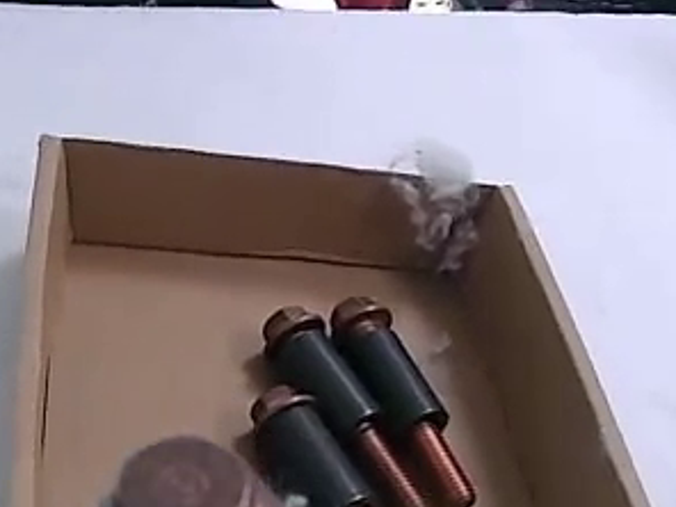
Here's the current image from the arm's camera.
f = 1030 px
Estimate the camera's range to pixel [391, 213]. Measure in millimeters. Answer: That's 365 millimeters.
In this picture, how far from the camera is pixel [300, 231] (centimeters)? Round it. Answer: I'd estimate 37 centimeters.
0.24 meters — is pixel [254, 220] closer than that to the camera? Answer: no
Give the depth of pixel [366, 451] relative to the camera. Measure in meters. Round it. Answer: It's roughly 0.30 meters from the lens.
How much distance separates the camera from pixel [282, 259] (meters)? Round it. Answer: Looks like 0.38 meters.
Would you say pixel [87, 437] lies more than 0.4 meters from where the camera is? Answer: no
